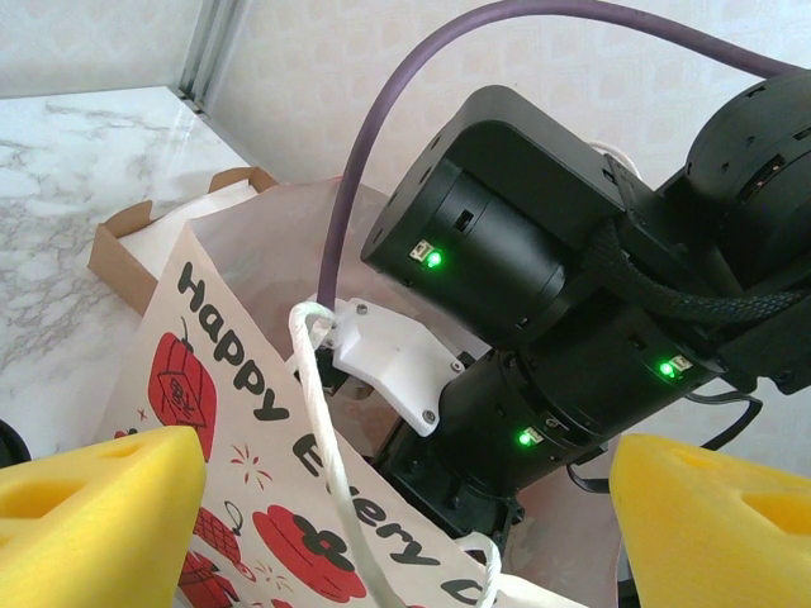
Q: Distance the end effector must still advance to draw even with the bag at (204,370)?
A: ~8.5 cm
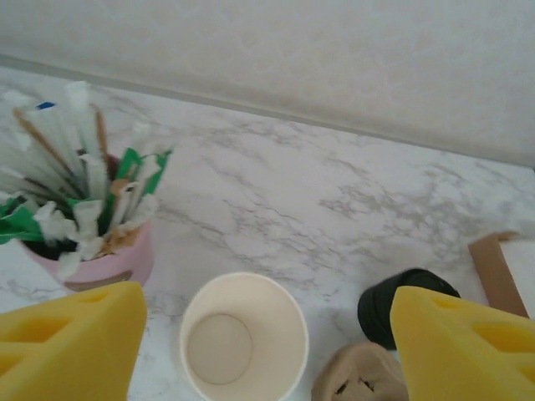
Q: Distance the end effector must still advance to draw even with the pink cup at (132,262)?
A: ~16.2 cm
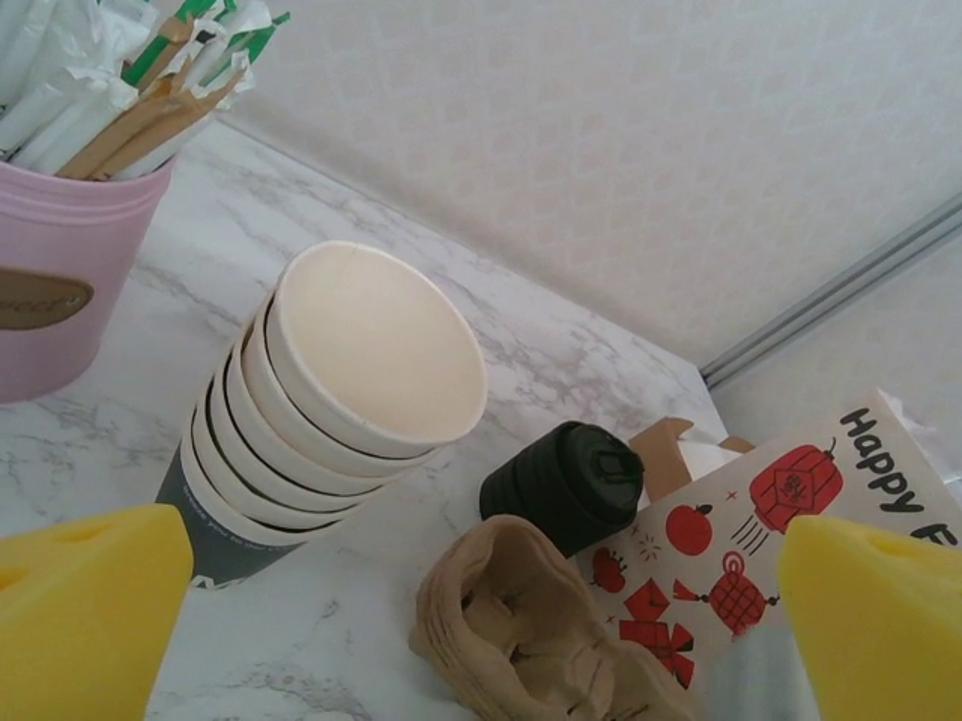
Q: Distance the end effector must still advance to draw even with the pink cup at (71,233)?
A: ~15.2 cm
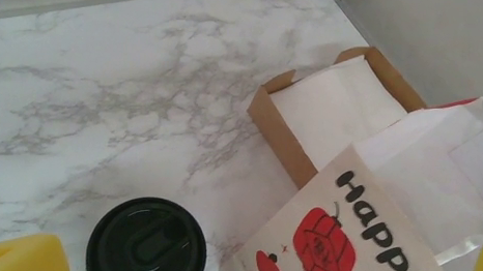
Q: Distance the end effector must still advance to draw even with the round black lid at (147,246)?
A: ~14.8 cm
